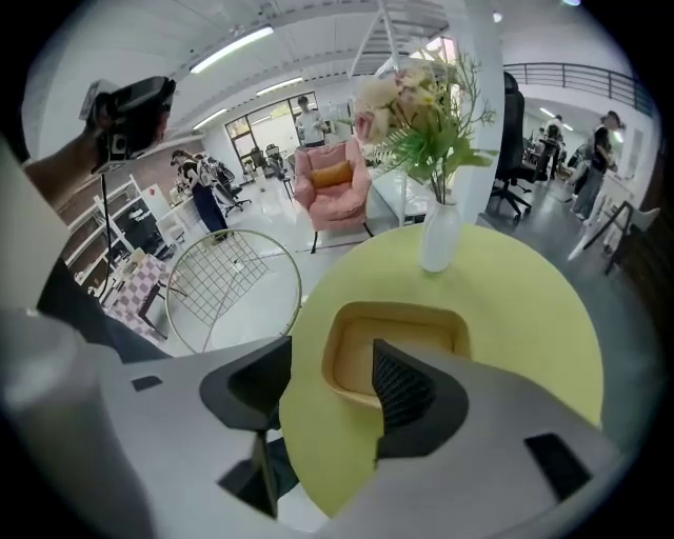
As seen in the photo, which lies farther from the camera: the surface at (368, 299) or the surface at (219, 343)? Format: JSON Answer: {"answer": "surface at (219, 343)"}
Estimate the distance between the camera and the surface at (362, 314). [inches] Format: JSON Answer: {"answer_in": 8.5}
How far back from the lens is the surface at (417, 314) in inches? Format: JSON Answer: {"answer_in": 7.3}
